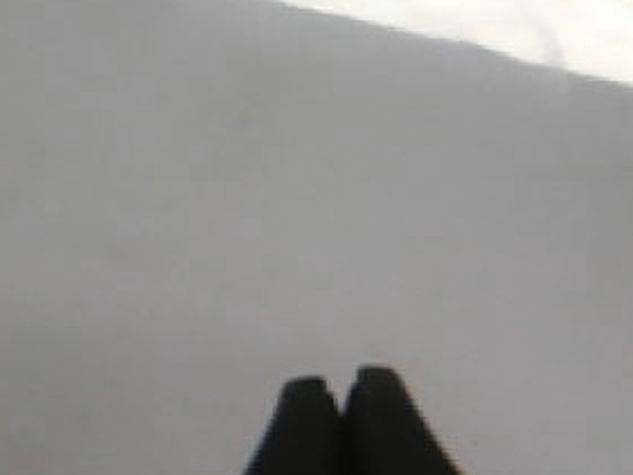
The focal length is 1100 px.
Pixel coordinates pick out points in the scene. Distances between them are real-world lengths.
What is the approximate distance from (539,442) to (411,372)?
2.8 cm

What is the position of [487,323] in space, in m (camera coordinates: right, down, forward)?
(0.033, 0.016, 0.214)

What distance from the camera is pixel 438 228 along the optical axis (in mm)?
216

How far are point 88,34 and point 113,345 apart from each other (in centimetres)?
6.4

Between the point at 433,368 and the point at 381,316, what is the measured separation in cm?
1.4

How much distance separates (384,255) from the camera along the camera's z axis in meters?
0.217

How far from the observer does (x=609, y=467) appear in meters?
0.212

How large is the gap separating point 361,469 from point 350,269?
0.124 m

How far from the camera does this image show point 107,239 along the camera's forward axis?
22.5 cm

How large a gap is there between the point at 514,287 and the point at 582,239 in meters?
0.016

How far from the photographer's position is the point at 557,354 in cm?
21.3

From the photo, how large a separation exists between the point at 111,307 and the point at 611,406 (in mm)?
100

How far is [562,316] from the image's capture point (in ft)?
0.699

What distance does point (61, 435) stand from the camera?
0.721 feet

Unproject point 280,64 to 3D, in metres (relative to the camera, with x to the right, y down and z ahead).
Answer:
(-0.007, -0.035, 0.222)

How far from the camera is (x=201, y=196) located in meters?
0.223

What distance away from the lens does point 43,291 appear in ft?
0.739

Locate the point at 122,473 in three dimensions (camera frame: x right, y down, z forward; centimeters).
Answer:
(-3.8, 4.6, 22.0)
